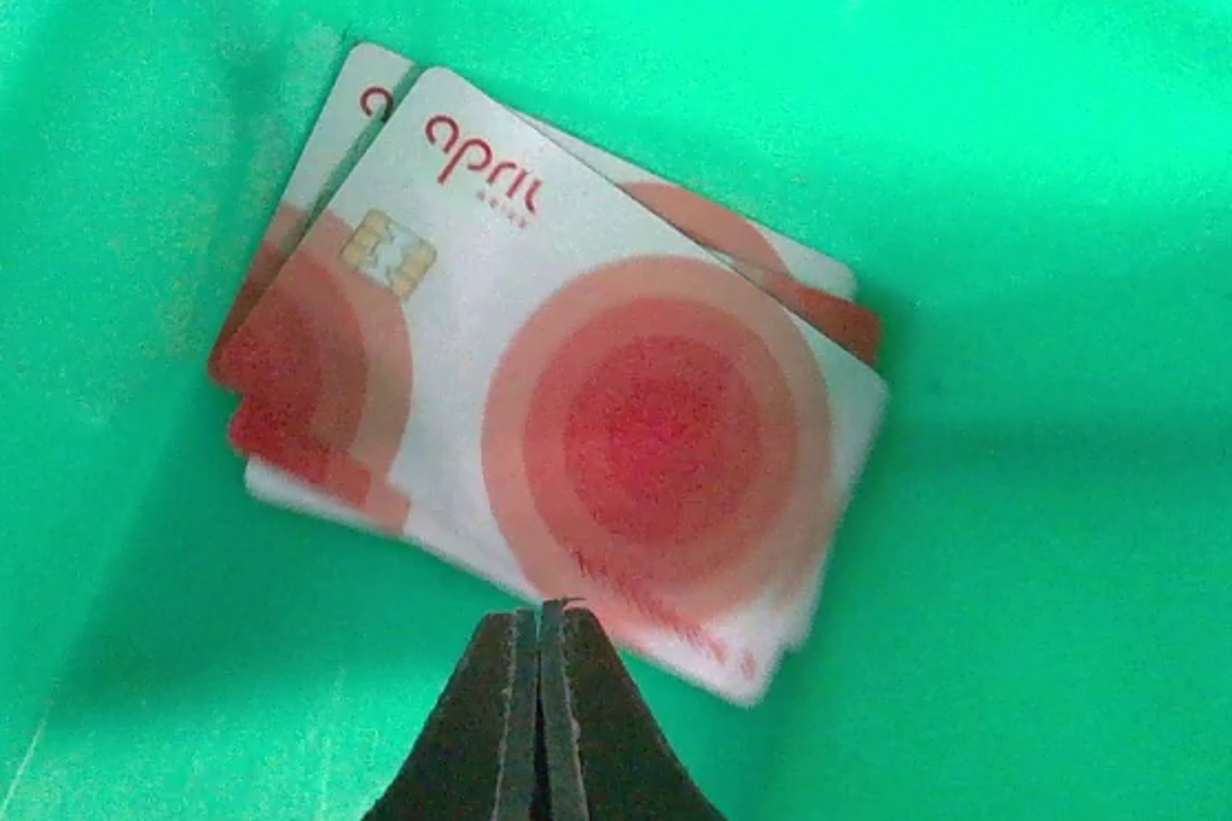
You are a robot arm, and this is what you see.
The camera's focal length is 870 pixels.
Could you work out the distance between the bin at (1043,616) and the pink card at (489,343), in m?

0.077

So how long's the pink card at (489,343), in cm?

8.8

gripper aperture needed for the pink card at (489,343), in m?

0.055

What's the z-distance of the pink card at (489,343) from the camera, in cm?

12.2

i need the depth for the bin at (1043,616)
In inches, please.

4.0

